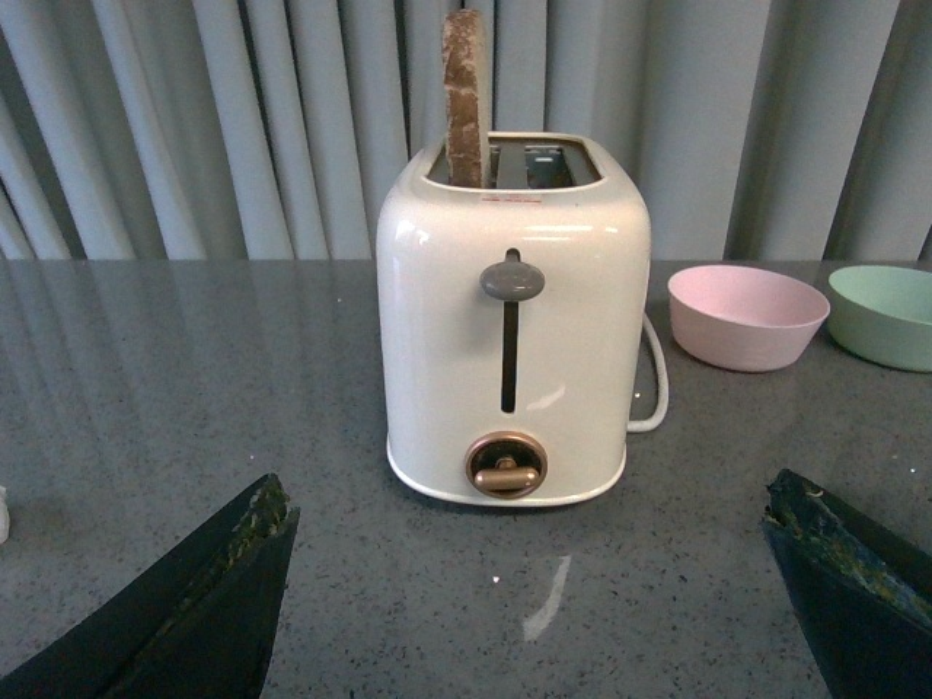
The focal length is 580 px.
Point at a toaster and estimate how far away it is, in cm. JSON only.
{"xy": [513, 283], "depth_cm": 20.6}
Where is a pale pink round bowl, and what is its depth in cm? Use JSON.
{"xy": [752, 305], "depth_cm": 48.7}
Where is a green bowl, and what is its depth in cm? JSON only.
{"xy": [900, 321], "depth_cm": 40.8}
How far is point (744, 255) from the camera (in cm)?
66.2
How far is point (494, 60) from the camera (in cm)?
53.2
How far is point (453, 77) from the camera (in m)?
0.280
